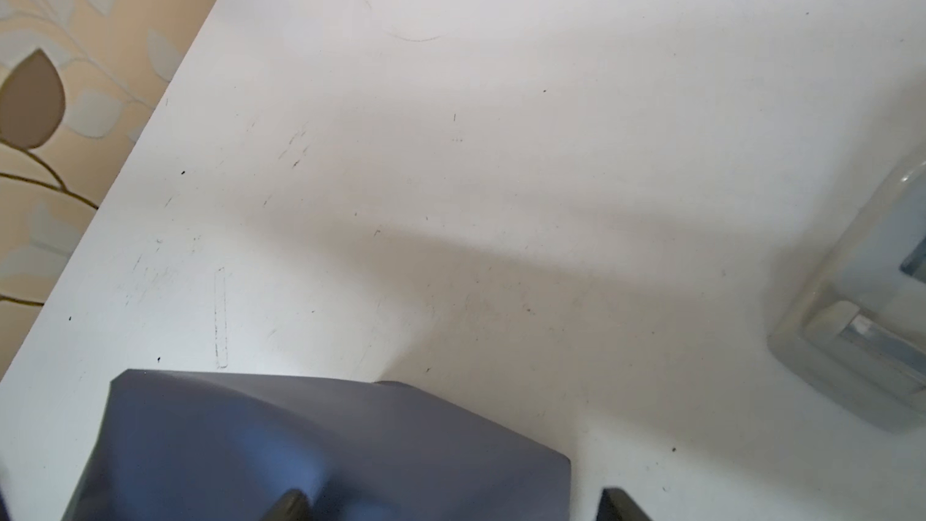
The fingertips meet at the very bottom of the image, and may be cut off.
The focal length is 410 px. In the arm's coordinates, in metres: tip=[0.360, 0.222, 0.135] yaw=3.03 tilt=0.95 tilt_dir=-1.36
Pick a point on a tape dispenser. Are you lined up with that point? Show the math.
Tape dispenser: pixel (904, 322)
Where the gripper would land if it went straight down: (450, 511)
Error right in the picture ≈ 0.132 m
Error up in the picture ≈ 0.051 m
Picture right, in the arm's axes = (cos(yaw), sin(yaw)) = (cos(3.03), sin(3.03)) = (-0.994, 0.111)
Picture up, in the arm's axes = (-sin(yaw), cos(yaw)) = (-0.111, -0.994)
Move = error right × picture right + error up × picture up = 0.132 × (-0.994, 0.111) + 0.051 × (-0.111, -0.994) = (-0.137, -0.036) m
Target = tip + move = (0.360, 0.222) + (-0.137, -0.036) = (0.223, 0.186) m
Length of the move = √((-0.137)² + (-0.036)²) = 0.142 m
Lined up (within 0.02 m)? 0.142 ≥ 0.02, so no
